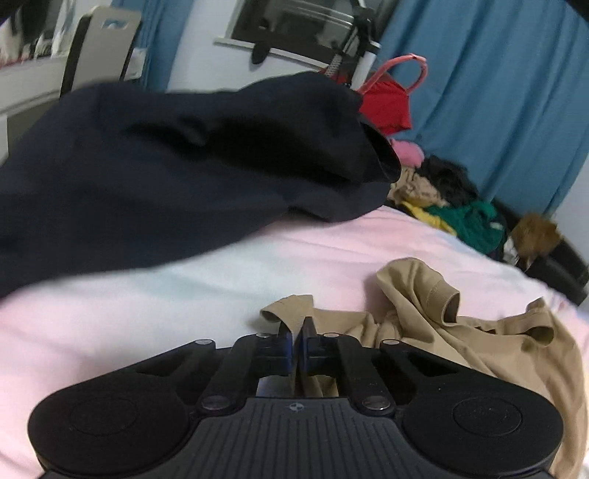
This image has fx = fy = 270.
1. what depth is the spot at pixel (498, 116) at
Options: 472 centimeters | 48 centimeters | 103 centimeters | 220 centimeters
103 centimeters
2. How much distance separates the camera from the sweatshirt at (460, 332)?
Options: 19 centimeters | 31 centimeters | 80 centimeters | 50 centimeters
19 centimeters
3. In this picture, how far from the camera is the spot at pixel (95, 90)?
Options: 12 centimeters | 8 centimeters
12 centimeters
4. The dark navy garment at (166, 177) vs the spot at pixel (305, 222): is the first one farther from the camera?
Options: Yes | No
No
5. Please compute the straight-line distance between the sheet at (184, 295) and the spot at pixel (260, 114).
Options: 4 centimeters | 8 centimeters | 13 centimeters
13 centimeters
6. Estimate depth: the spot at pixel (212, 302).
Options: 12 centimeters | 17 centimeters
17 centimeters
7. what is distance of the sheet at (184, 295) to the camera
Options: 17 centimeters | 30 centimeters | 9 centimeters
17 centimeters
8. Is the spot at pixel (260, 114) nearer than 30 centimeters to the camera or not?
Options: No | Yes
Yes
